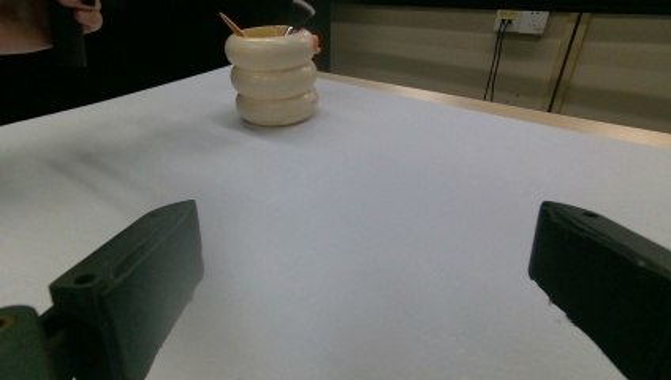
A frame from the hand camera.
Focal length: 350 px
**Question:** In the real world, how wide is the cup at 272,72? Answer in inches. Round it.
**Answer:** 4

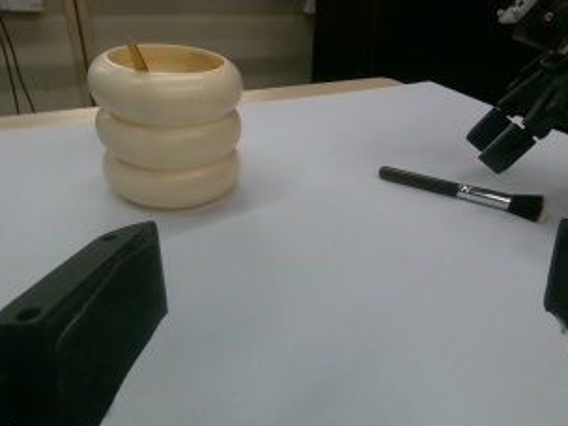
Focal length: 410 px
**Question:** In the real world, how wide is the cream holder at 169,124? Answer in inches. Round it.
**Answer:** 4

